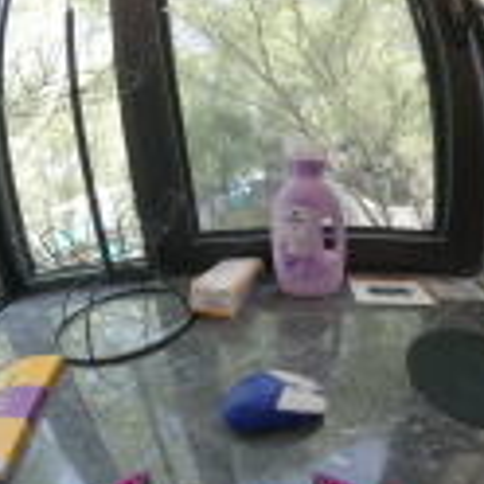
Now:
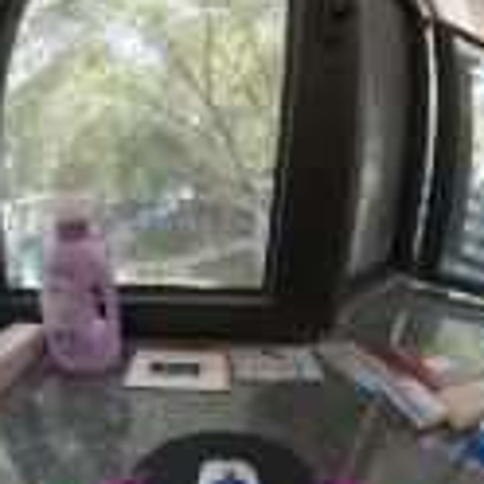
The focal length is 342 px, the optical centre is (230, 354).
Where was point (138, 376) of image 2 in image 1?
[364, 296]
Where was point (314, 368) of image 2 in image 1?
[483, 293]
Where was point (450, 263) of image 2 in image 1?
out of view
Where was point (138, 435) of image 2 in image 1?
[393, 334]
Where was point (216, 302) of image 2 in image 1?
[407, 239]
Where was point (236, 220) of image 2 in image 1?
[410, 174]
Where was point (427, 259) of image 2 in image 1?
out of view
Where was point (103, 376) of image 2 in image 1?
[332, 298]
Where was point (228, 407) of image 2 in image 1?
[444, 315]
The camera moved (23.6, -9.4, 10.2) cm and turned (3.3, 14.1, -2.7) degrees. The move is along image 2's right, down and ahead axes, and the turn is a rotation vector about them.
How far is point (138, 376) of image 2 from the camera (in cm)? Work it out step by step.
Same point in image 1: (364, 296)
Lens distortion: too large to triangulate
Depth by eye ≈ 51.5 cm
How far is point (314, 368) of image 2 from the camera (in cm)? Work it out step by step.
Same point in image 1: (483, 293)
Lens distortion: too large to triangulate
Depth by eye ≈ 57.2 cm
